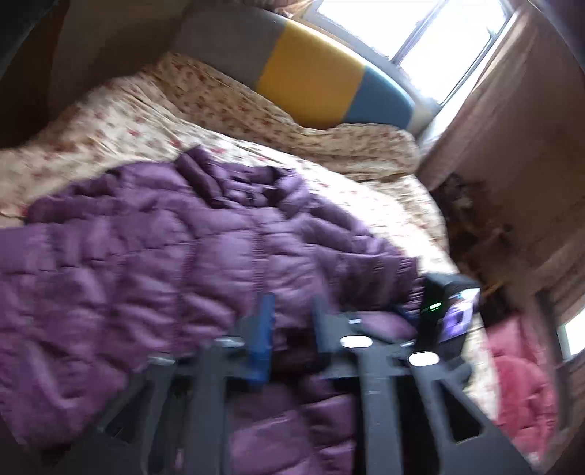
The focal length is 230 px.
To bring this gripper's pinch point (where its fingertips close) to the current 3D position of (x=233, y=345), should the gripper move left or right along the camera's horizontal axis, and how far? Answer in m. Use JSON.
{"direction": "left", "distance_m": 0.021}

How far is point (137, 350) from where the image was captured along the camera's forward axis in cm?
10.9

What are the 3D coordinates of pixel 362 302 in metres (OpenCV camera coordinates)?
(0.095, 0.078, 0.286)

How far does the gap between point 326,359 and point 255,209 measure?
0.673ft

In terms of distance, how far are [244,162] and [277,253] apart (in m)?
0.306

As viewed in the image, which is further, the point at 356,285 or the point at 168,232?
the point at 356,285

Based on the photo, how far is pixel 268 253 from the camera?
0.200 meters

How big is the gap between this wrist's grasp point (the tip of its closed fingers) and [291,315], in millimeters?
45

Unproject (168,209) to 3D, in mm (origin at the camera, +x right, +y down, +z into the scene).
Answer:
(-113, -32, 183)

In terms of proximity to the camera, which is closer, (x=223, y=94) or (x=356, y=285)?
(x=356, y=285)

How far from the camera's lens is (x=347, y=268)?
26.8 centimetres

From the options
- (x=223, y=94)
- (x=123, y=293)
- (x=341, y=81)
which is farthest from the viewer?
(x=341, y=81)

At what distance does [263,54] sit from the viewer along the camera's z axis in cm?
57.9

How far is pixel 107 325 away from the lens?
0.105 m

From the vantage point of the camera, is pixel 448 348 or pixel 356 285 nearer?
pixel 448 348

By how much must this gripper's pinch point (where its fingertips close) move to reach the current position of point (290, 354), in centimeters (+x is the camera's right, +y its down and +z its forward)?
(-0.1, 5.4, 3.4)

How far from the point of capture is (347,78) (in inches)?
27.99

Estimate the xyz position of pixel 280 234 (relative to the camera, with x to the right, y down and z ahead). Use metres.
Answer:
(-0.012, -0.010, 0.224)

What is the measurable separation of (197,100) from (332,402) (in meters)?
0.861

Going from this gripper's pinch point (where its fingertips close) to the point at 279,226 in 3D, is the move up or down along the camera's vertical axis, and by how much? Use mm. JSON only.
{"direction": "up", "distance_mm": 54}

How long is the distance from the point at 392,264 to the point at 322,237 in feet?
0.370

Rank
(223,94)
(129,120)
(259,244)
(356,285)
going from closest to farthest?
(259,244) < (356,285) < (129,120) < (223,94)

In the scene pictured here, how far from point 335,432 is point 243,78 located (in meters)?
0.913

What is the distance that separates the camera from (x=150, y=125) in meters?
0.379

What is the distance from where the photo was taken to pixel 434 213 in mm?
822

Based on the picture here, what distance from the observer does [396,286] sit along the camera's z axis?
0.298m

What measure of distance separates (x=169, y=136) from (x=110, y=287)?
407 millimetres
